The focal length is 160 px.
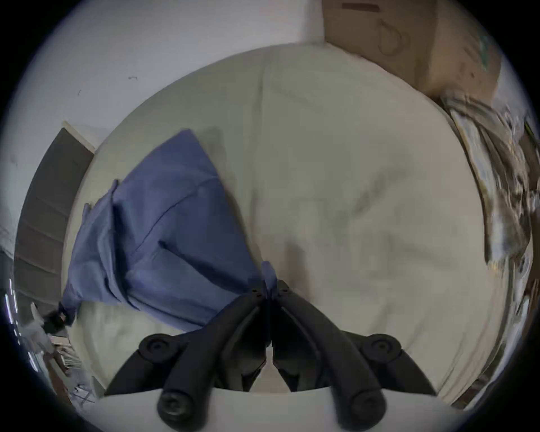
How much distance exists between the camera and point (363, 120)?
5.84 inches

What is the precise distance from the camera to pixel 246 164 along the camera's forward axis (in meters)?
0.15

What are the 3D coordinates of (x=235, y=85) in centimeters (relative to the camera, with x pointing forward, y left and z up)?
(24.6, 6.9, 26.2)

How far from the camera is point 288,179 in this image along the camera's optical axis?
0.452ft

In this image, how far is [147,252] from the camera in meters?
0.16

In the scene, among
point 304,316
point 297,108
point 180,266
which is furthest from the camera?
point 297,108

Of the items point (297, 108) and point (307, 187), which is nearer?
point (307, 187)

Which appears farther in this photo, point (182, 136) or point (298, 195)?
point (182, 136)

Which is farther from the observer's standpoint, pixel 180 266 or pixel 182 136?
pixel 182 136

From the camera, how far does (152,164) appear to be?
19.0 centimetres

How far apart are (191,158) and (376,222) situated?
209 mm

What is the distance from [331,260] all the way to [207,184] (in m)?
0.14

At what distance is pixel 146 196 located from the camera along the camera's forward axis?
17.9 cm

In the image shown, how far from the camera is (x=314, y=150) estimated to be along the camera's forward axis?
144 millimetres

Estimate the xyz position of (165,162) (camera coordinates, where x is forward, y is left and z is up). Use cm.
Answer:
(18.3, 14.5, 7.5)

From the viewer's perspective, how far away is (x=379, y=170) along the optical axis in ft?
0.40

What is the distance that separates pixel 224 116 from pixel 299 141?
0.429 feet

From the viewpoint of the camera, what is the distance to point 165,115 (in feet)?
0.93

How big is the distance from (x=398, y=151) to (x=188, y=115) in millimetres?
339

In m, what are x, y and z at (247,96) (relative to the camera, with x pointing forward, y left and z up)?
(0.214, 0.037, 0.197)

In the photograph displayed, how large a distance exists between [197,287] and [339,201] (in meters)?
0.16

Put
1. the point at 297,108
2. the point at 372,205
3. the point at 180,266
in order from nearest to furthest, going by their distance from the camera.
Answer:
1. the point at 372,205
2. the point at 180,266
3. the point at 297,108

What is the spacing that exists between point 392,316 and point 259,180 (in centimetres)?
16.0
